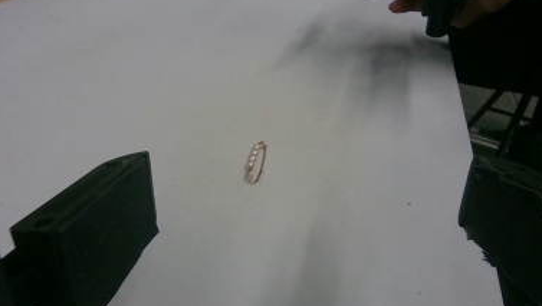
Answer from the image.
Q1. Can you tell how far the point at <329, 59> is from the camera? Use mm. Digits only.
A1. 336

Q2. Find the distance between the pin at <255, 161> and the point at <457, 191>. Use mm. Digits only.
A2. 148

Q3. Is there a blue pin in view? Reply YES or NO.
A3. NO

